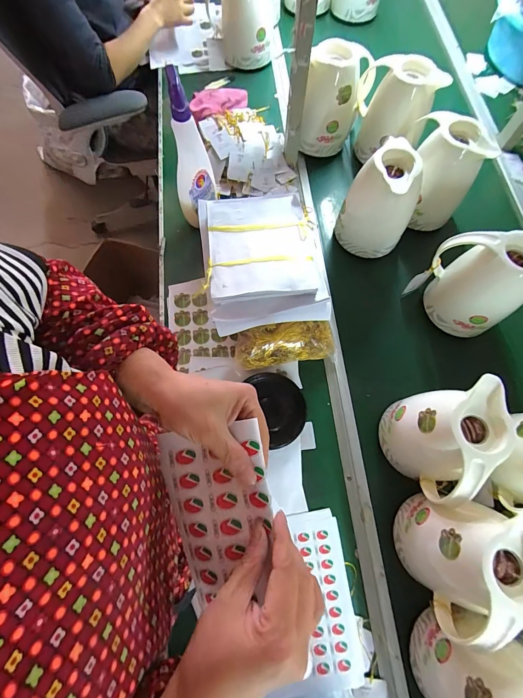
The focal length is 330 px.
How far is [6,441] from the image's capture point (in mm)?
190

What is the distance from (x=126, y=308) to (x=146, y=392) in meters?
0.09

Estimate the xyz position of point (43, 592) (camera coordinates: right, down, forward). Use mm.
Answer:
(-123, 137, 187)

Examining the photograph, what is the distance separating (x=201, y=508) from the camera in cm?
30.4

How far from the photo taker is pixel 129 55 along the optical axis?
71.8 cm

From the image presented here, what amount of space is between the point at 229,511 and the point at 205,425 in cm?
8.4

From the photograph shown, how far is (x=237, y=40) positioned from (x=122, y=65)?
285mm

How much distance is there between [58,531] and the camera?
0.656 ft

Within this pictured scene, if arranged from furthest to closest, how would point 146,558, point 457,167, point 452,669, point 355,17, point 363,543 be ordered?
point 355,17 → point 457,167 → point 363,543 → point 452,669 → point 146,558

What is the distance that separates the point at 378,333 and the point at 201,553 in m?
0.55

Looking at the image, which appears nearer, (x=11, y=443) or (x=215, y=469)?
(x=11, y=443)

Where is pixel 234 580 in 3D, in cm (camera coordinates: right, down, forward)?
(-2.1, 17.9, 25.6)

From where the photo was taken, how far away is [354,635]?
0.53 metres

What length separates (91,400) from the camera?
0.813ft

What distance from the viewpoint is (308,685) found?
0.50m

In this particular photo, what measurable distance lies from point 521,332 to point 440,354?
0.510ft

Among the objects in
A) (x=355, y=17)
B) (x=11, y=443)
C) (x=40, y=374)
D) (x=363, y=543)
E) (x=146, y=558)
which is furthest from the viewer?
(x=355, y=17)

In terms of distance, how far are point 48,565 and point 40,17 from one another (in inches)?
35.92

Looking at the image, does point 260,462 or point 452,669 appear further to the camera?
point 452,669

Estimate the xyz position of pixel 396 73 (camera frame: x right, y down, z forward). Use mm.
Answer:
(267, -543, 653)

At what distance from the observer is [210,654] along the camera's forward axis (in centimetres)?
22.9

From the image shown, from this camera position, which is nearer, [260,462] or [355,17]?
[260,462]

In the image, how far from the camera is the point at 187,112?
0.50 metres
